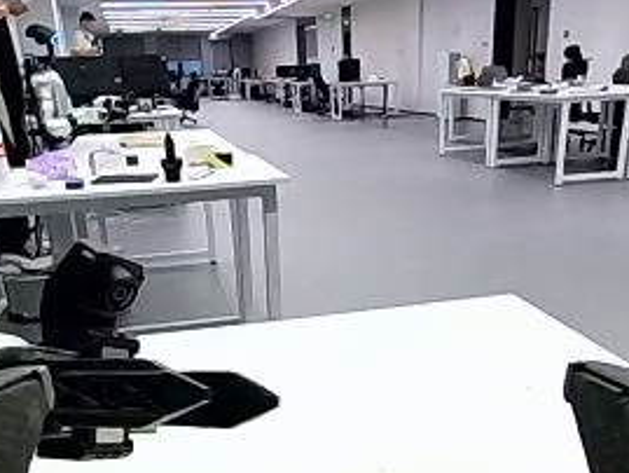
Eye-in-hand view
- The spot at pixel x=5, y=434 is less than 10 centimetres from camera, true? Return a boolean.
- true
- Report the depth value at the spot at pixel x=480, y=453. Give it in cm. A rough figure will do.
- ~54 centimetres
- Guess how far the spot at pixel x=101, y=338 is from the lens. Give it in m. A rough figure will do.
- ~0.35 metres
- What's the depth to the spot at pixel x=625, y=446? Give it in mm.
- ~81 millimetres
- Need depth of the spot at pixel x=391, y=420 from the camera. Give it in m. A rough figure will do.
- ~0.60 metres
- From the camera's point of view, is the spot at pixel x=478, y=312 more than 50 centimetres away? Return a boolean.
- true
